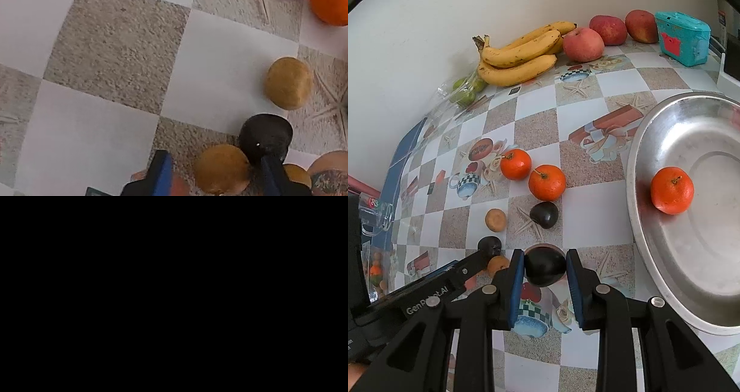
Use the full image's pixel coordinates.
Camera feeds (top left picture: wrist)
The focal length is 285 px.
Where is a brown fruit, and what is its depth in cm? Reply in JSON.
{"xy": [222, 169], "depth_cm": 11.9}
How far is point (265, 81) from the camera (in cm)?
15.3
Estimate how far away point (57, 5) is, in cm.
13.9
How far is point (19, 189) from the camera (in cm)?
11.5
